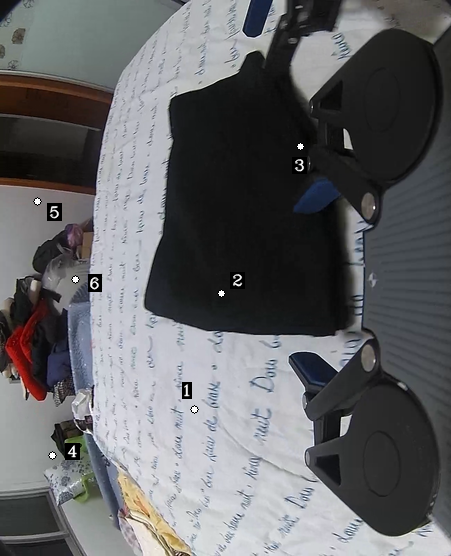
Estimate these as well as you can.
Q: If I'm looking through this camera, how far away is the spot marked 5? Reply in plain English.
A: Its depth is about 68.5 in.
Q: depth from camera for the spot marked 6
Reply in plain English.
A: Roughly 64.1 in from the viewpoint.
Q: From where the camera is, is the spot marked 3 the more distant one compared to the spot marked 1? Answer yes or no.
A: no
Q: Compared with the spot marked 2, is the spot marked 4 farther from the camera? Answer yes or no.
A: yes
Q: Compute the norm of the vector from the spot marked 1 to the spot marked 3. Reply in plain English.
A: They're about 12.4 in apart.
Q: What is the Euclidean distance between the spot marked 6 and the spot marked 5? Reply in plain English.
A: approx 36.9 in
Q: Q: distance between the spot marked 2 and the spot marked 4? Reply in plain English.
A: 123.1 in
